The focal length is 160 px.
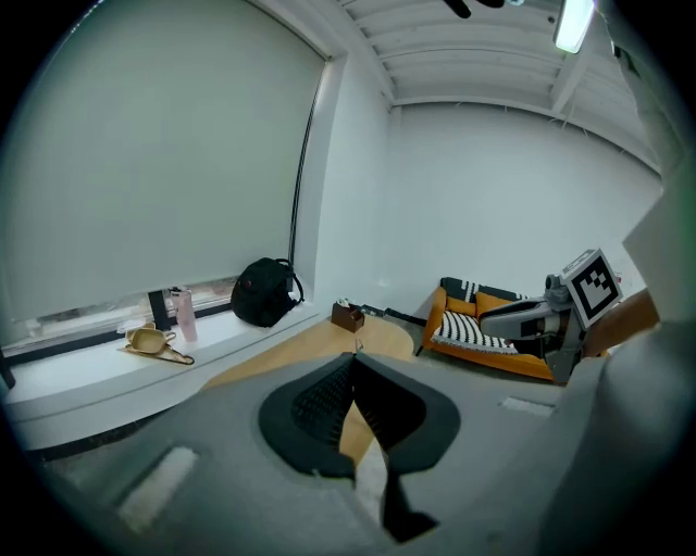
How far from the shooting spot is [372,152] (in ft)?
4.54

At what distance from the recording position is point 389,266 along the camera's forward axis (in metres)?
1.93

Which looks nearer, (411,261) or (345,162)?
(345,162)

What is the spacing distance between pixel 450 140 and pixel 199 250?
94.83 inches

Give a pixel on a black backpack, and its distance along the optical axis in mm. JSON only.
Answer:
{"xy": [263, 294], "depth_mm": 778}

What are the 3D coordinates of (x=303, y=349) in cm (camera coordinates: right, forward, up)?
(-19.2, 65.1, -31.3)

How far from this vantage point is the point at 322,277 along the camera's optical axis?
1.23 metres

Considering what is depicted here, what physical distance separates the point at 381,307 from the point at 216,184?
1963 mm

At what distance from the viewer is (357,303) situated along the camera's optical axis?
1.84m

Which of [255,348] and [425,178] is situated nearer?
[255,348]

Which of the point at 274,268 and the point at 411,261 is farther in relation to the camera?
the point at 411,261

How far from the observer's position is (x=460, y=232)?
58.40 inches

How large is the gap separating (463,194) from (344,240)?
133.5 centimetres

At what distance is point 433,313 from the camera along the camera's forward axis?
1.15 meters

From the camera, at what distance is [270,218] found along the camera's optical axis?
3.305 ft

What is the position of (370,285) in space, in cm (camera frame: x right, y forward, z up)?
(25.9, 201.3, -11.7)

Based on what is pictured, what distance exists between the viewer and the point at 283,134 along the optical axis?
85.7 centimetres

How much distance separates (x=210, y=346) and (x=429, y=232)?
200.8cm
